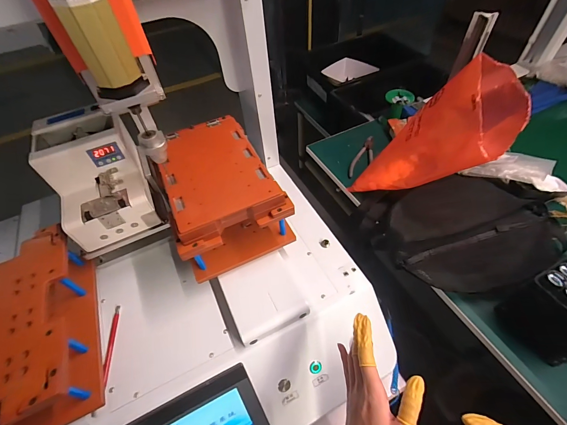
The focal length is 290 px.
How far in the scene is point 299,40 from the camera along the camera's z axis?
170.8 centimetres

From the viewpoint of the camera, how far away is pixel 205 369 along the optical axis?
0.462 m

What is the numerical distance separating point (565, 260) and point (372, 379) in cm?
30.6

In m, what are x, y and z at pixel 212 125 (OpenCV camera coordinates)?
(-0.141, -0.172, 0.578)

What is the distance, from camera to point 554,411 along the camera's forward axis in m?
0.386

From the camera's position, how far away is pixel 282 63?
75.00 inches

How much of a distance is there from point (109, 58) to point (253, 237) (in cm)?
34.7

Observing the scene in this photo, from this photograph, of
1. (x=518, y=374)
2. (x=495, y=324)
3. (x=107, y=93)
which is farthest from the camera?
(x=495, y=324)

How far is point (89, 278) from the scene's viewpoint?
51.6 centimetres

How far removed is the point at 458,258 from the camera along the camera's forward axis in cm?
52.4

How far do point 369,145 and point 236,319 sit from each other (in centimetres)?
51.4

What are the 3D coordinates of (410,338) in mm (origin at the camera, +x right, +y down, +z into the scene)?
(431, 424, 988)

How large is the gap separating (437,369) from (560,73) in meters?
0.947

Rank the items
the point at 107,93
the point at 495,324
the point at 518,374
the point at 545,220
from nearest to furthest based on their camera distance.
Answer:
1. the point at 107,93
2. the point at 518,374
3. the point at 495,324
4. the point at 545,220

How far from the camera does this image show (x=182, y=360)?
473 millimetres

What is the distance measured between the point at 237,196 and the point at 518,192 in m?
0.557

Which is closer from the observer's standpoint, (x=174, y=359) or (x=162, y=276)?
(x=174, y=359)

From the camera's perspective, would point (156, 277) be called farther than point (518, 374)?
Yes

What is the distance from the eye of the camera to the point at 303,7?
154.2 cm

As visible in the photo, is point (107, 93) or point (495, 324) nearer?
point (107, 93)

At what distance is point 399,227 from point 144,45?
0.487 meters

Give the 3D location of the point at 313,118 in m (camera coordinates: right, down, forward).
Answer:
(0.138, -0.427, 1.334)

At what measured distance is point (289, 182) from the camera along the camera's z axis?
68.9 centimetres
